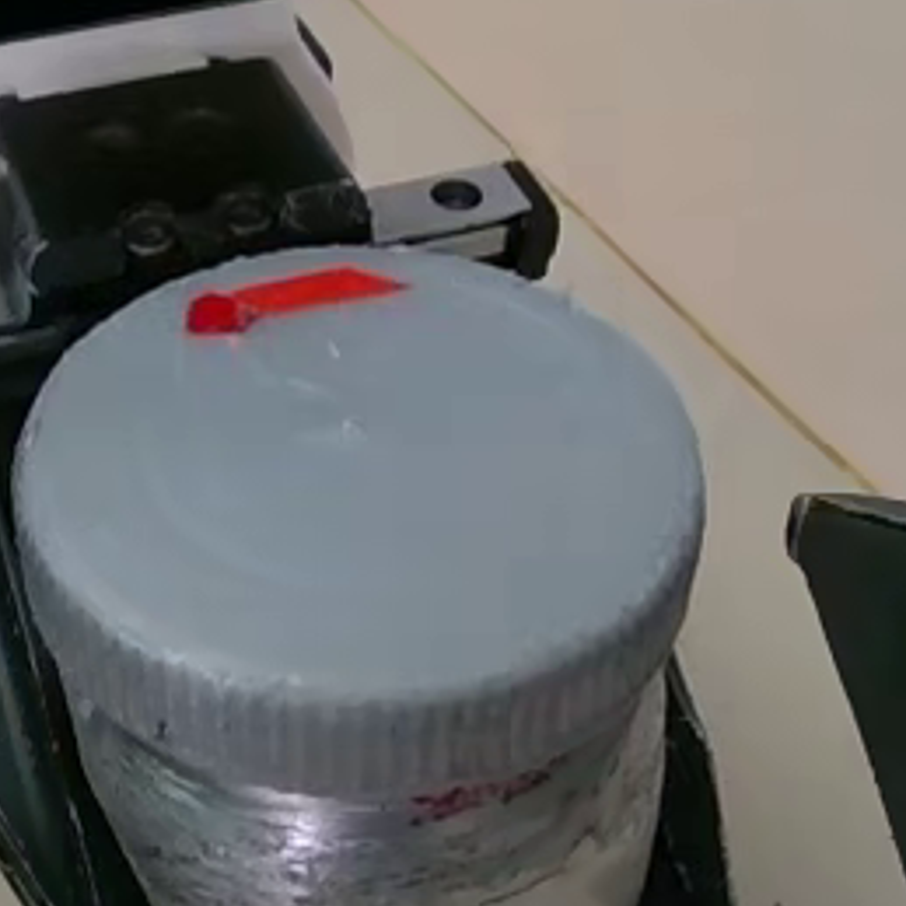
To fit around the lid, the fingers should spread 46 mm.
